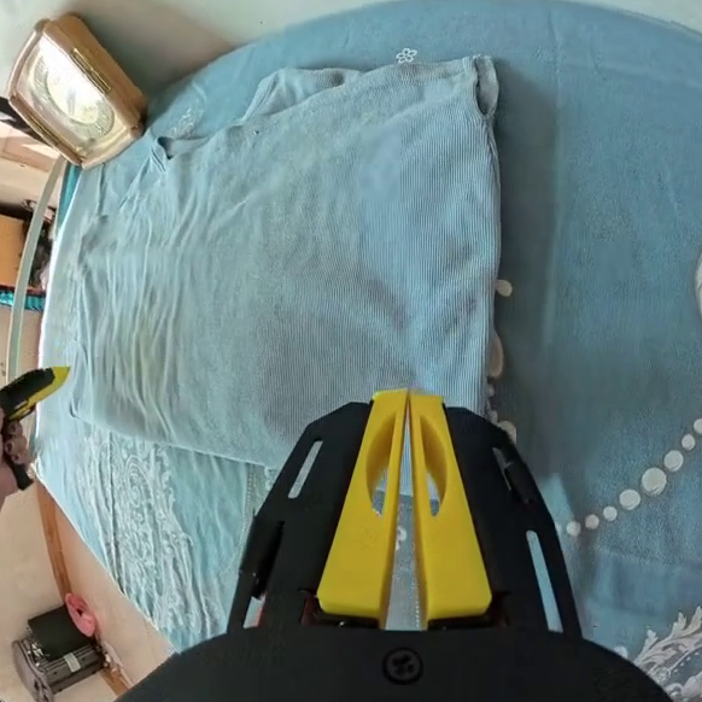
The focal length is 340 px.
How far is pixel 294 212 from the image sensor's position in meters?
0.419

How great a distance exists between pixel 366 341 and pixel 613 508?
308 mm

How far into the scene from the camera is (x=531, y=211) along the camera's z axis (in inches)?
12.04

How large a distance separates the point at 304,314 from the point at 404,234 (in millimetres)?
141

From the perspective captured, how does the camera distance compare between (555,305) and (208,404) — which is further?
(208,404)

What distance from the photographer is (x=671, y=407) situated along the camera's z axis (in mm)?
221

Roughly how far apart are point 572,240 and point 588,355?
118 millimetres

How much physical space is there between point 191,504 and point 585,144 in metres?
0.773

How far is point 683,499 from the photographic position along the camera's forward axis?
0.647 ft

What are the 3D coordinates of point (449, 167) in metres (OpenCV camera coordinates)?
(0.094, -0.194, 0.317)

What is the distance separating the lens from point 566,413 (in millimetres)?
273

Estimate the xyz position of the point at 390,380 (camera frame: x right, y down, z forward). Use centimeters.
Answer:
(3.9, 3.0, 34.2)

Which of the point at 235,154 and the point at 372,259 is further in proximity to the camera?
the point at 235,154

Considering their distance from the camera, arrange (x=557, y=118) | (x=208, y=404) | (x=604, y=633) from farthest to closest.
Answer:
(x=208, y=404), (x=557, y=118), (x=604, y=633)

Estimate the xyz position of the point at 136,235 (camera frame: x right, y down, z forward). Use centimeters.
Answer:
(-46.1, -25.6, 64.2)

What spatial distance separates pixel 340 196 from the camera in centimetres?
38.9

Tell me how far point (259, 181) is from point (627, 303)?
0.494 meters

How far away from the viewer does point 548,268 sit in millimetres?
295

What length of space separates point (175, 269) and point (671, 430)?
70.3cm

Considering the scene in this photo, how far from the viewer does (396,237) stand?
346 millimetres

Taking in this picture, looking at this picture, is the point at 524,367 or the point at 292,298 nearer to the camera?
the point at 524,367

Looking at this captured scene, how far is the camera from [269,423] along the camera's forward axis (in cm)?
39.5

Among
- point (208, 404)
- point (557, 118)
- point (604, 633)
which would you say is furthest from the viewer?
point (208, 404)
